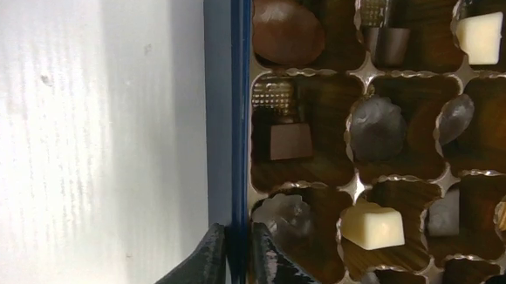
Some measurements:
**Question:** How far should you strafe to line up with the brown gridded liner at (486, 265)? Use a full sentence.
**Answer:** In the left-right direction, the brown gridded liner at (486, 265) is displaced from the claw by 12.2 cm to the right.

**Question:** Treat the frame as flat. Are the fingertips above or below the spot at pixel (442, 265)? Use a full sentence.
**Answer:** In the frame, the fingertips are above the spot at pixel (442, 265).

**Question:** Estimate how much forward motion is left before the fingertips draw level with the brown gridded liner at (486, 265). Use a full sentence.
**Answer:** The gripper's remaining advance to be level with the brown gridded liner at (486, 265) is 0.6 cm.

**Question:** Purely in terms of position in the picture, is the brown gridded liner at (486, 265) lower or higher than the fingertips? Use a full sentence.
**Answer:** In the picture, the brown gridded liner at (486, 265) appears lower than the fingertips.

